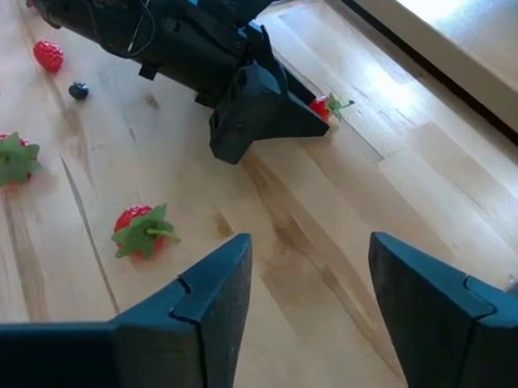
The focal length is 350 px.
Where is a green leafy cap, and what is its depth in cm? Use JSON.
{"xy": [10, 163], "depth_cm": 23.9}
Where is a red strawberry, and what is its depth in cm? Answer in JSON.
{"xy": [48, 53], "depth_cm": 31.5}
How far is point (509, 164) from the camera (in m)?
0.31
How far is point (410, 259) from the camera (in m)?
0.09
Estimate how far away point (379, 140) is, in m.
0.31
